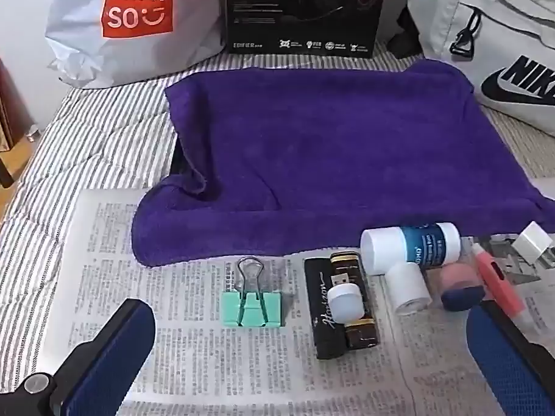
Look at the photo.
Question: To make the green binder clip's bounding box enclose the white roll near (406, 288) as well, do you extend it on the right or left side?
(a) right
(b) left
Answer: (a) right

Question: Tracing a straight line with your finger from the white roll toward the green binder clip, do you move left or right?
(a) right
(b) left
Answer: (b) left

